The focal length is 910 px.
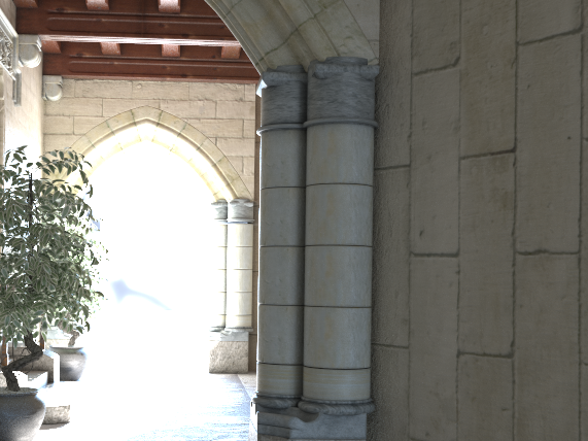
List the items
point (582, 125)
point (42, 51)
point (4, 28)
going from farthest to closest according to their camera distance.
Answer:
point (42, 51) > point (4, 28) > point (582, 125)

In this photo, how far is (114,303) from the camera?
1087 centimetres

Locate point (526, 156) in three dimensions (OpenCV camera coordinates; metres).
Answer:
(0.75, -0.21, 3.02)

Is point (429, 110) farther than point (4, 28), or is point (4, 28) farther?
point (4, 28)

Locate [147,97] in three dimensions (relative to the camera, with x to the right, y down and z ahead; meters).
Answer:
(-1.48, -1.24, 9.22)

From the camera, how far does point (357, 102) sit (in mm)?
3493

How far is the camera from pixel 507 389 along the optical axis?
302cm

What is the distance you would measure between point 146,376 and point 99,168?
2206 millimetres

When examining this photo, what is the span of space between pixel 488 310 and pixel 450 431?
1.51 feet

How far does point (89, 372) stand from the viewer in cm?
890

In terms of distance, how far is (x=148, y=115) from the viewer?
921cm

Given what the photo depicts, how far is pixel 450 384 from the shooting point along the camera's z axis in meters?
3.23

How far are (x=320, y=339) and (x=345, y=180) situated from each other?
60cm

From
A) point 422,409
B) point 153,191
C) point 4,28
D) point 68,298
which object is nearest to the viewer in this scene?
point 422,409

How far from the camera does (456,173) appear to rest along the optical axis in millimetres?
3267

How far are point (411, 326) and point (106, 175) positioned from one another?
8.08 meters

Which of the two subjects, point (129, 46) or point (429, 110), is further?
point (129, 46)

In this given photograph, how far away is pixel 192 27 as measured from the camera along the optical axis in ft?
25.3

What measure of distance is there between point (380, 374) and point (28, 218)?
2130 millimetres

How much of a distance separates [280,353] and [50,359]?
3.90m

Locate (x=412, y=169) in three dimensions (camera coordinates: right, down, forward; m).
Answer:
(0.44, -0.19, 3.45)

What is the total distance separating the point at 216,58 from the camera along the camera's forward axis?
9194mm

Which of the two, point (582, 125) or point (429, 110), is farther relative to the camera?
point (429, 110)
